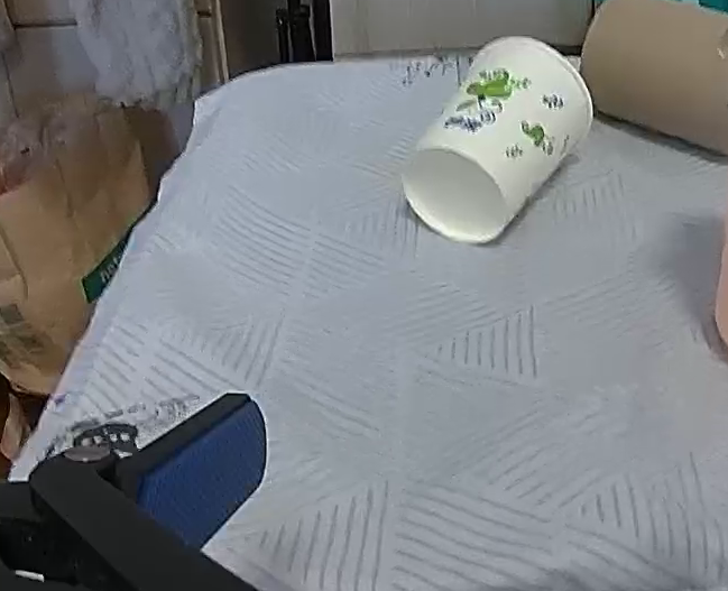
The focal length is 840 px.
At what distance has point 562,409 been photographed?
279mm

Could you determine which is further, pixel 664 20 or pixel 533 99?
pixel 664 20

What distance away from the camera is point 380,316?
0.328 metres

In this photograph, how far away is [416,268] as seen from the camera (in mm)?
351

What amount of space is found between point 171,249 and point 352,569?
187mm

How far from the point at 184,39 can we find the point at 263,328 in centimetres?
81.7

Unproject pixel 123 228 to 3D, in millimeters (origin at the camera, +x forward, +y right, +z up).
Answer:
(1091, -323, 83)

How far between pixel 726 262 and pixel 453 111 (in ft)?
0.444

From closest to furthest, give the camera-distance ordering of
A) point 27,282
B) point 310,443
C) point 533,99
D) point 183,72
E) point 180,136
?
point 310,443 < point 533,99 < point 27,282 < point 183,72 < point 180,136

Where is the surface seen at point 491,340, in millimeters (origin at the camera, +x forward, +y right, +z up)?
(311, 47, -17)

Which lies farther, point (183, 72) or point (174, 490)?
point (183, 72)

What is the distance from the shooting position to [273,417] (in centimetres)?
28.7

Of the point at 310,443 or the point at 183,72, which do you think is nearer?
the point at 310,443

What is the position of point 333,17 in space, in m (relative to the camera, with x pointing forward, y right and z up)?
(1.017, -0.045, 0.346)

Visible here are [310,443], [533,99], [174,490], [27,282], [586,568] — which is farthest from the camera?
[27,282]

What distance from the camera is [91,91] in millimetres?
1095

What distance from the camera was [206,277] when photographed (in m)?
0.354

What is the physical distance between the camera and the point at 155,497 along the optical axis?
107mm

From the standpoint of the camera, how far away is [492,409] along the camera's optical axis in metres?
0.282

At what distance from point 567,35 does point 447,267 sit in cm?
77.9

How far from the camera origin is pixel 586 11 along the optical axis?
100.4 centimetres

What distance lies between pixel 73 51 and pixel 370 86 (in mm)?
819

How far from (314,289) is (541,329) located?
0.306 ft
